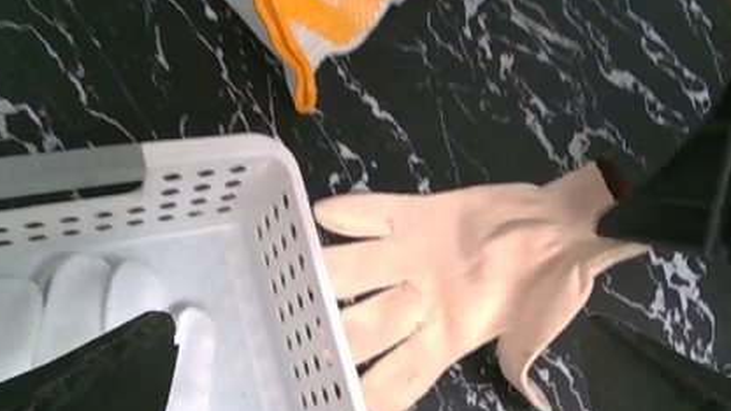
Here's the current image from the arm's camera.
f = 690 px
* **the glove at (470, 267) horizontal side vs hand:** right
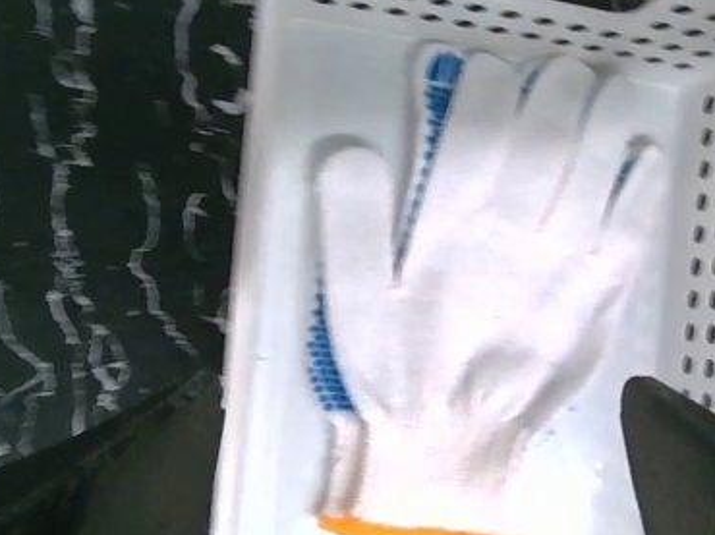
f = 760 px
* **the white glove at (470, 333) horizontal side vs hand:** right
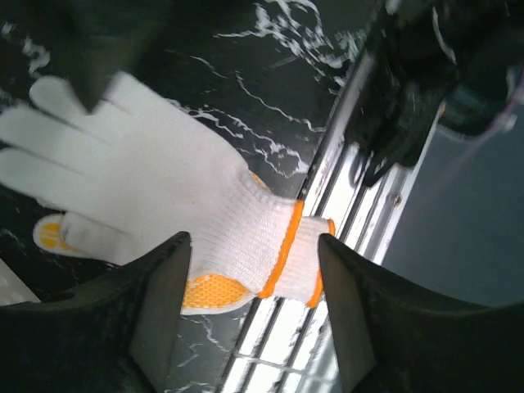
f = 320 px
* **the glove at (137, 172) horizontal side vs hand:** left
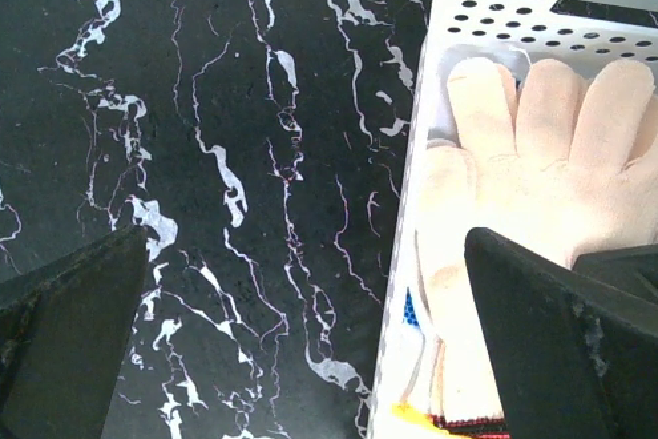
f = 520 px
* **the basket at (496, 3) horizontal side vs hand:** right
